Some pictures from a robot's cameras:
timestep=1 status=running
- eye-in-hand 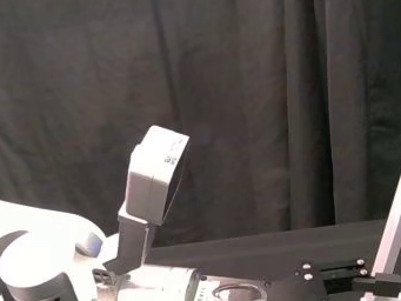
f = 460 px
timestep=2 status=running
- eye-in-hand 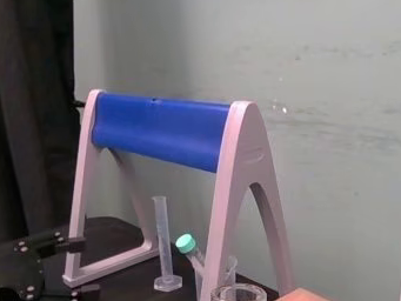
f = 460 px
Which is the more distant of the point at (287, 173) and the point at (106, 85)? point at (106, 85)
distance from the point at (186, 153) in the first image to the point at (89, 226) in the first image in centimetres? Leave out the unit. 16.8
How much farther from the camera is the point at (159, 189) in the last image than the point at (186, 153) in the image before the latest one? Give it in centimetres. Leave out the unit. 100.8
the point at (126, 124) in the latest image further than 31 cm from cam Yes.
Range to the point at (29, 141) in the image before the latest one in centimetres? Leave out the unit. 122.1
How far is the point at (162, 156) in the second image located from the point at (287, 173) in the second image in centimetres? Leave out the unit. 43.6
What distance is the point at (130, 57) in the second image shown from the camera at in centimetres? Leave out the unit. 125.2
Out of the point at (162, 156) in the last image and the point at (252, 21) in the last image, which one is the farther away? point at (252, 21) in the last image
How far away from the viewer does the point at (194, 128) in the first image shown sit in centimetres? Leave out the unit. 117.6
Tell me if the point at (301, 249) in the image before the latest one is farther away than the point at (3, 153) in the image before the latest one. No.
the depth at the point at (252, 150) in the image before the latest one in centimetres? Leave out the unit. 110.8
